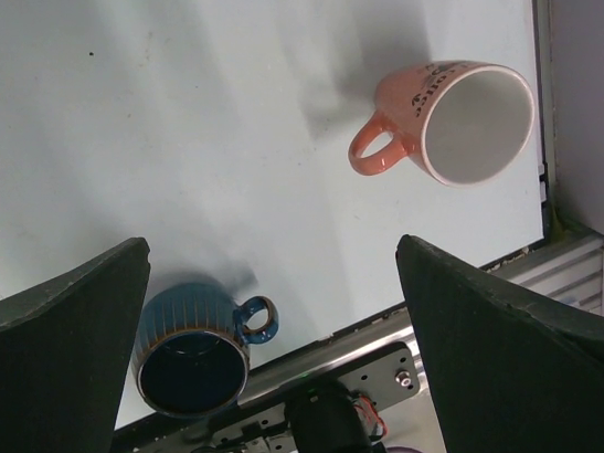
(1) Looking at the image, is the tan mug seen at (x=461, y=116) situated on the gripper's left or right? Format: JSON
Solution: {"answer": "right"}
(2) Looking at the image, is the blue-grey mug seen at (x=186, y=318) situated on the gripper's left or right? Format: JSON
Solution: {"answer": "left"}
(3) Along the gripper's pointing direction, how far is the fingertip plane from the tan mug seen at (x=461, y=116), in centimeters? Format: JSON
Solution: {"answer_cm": 13.2}
